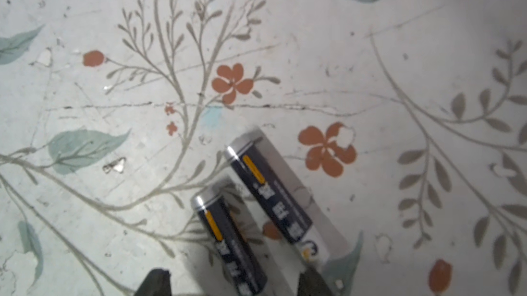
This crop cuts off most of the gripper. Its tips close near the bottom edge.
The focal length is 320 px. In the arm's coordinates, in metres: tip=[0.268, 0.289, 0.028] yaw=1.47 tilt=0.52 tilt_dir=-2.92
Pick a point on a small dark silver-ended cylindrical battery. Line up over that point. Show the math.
Small dark silver-ended cylindrical battery: pixel (210, 204)
Spot straight below the gripper: (232, 283)
Offset right in the image ≈ -0.006 m
Offset up in the image ≈ 0.022 m
Image right, in the arm's axes = (cos(yaw), sin(yaw)) = (cos(1.47), sin(1.47)) = (0.101, 0.995)
Image up, in the arm's axes = (-sin(yaw), cos(yaw)) = (-0.995, 0.101)
Move = offset right × image right + offset up × image up = -0.006 × (0.101, 0.995) + 0.022 × (-0.995, 0.101) = (-0.022, -0.004) m
Goal = tip + move = (0.268, 0.289) + (-0.022, -0.004) = (0.246, 0.285) m
Distance to move = √((-0.022)² + (-0.004)²) = 0.022 m
Lined up to begin with (within 0.02 m)? 0.022 ≥ 0.02, so no
